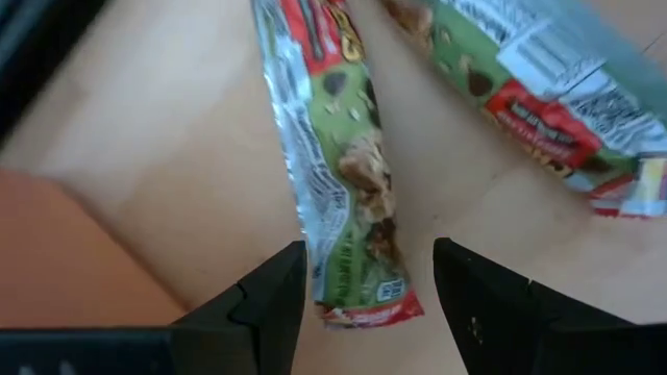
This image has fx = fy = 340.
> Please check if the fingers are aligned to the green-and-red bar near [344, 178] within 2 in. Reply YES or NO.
YES
